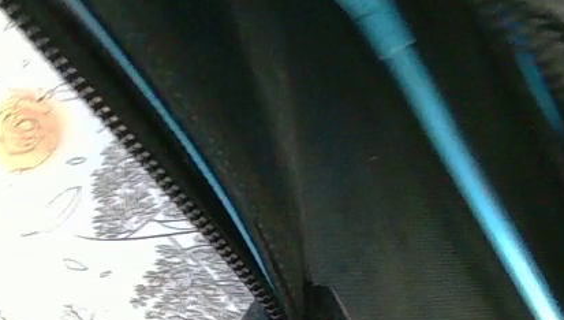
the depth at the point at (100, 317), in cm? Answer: Around 20.9 cm
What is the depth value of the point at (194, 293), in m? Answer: Around 0.212 m
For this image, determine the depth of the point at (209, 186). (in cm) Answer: Around 10.8 cm
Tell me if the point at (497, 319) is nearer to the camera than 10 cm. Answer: No
